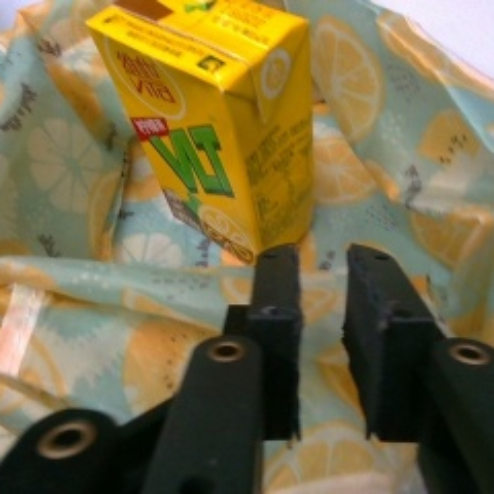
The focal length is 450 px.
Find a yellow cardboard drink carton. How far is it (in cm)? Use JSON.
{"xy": [206, 58], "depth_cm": 13.1}
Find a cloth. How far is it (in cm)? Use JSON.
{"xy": [71, 287], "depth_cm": 12.5}
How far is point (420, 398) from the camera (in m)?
0.07
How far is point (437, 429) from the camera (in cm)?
6.9
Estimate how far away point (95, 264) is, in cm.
12.7
